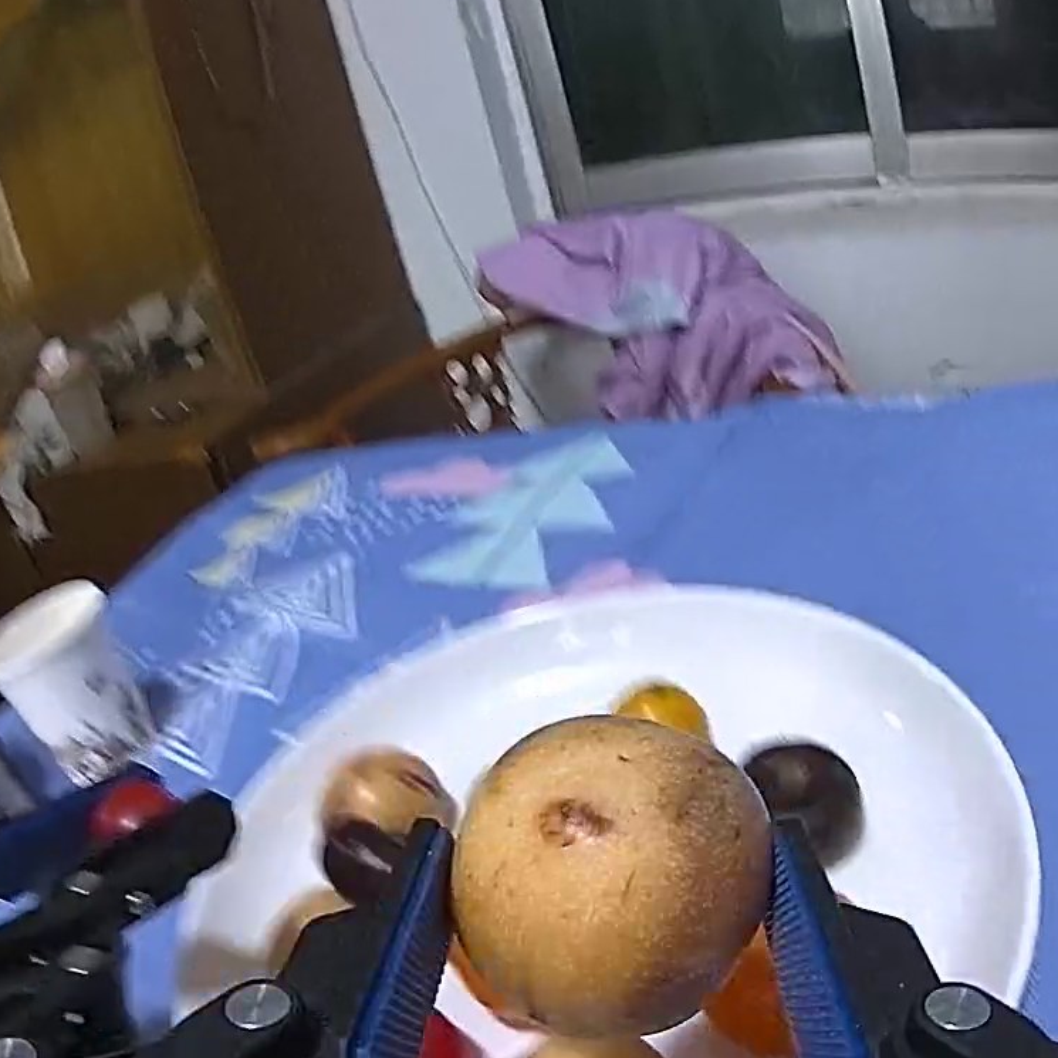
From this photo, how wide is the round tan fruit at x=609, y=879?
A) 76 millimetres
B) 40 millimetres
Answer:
B
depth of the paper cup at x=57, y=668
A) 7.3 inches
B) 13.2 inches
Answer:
B
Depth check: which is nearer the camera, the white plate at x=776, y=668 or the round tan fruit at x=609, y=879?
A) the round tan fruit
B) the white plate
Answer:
A
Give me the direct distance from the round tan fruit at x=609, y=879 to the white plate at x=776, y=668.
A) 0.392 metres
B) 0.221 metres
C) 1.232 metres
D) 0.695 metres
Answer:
B
